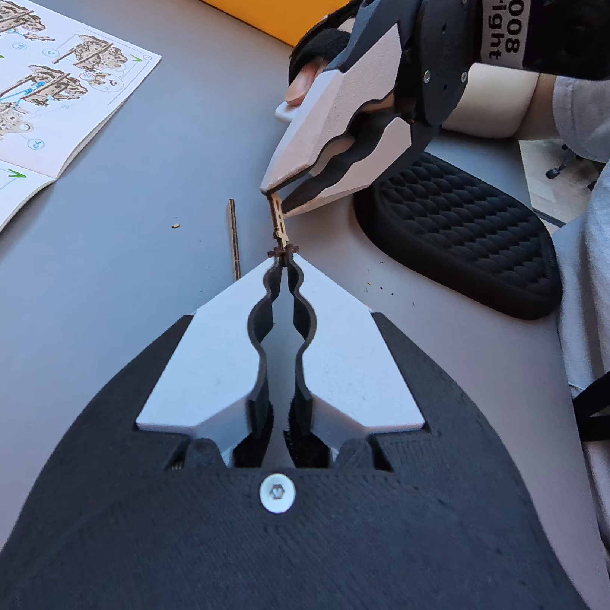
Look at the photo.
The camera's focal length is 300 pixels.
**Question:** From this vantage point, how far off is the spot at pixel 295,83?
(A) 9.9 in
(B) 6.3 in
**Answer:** B

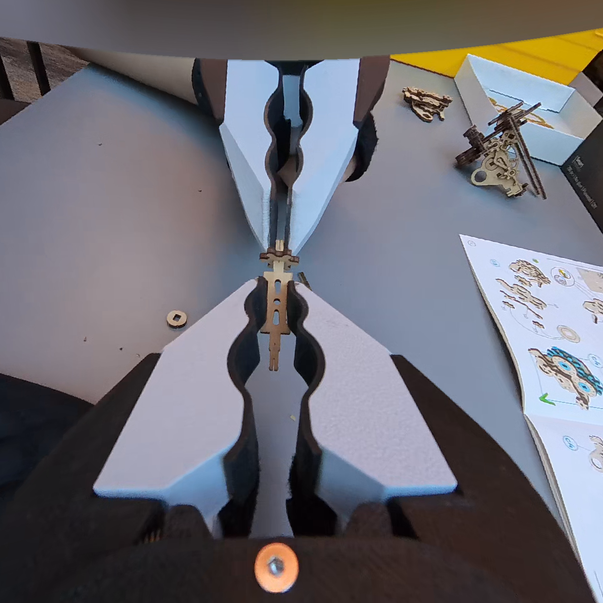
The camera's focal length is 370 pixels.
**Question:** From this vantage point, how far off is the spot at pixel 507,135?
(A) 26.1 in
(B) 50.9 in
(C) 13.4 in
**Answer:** C

